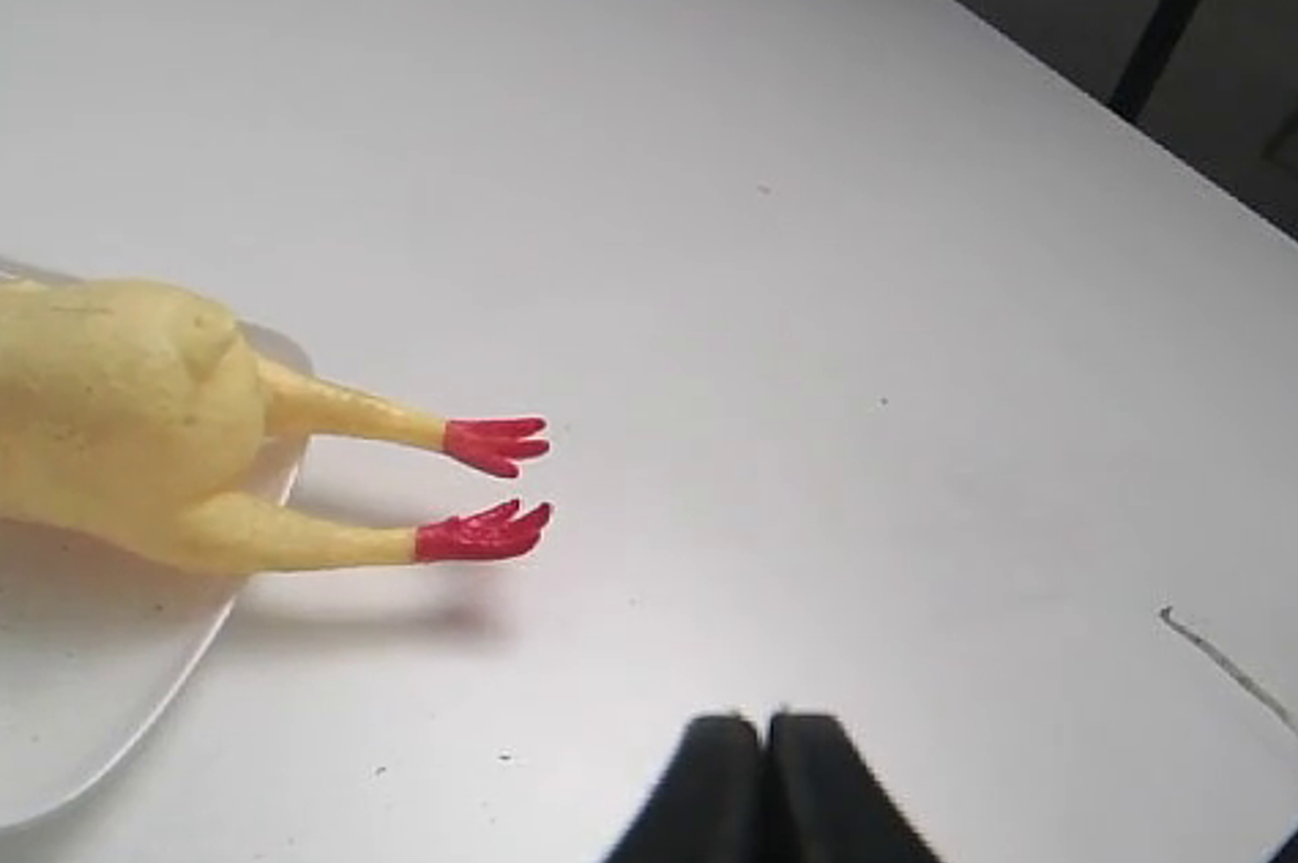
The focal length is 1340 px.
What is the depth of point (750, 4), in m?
0.822
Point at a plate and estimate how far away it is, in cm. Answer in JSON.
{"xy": [36, 645], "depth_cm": 39.0}
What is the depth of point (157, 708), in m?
0.379
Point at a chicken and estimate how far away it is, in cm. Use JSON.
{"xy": [105, 408], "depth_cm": 36.3}
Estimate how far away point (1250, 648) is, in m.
0.564
